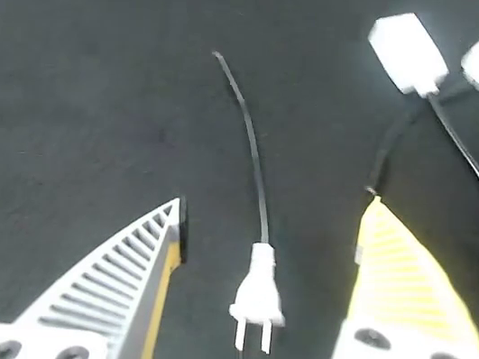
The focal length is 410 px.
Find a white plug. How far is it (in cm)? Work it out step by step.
Position in the image: (256, 305)
Endpoints: (234, 302), (279, 296)
Size in pixels = sqrt((279 - 234)**2 + (302 - 296)**2) = 45 px
True size ~ 2.2 cm
Depth = focal length * true size / size in pixels = 410 * 2.2 / 45 = 20.0 cm
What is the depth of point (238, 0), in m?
0.294
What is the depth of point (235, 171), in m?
0.238
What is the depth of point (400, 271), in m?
0.096
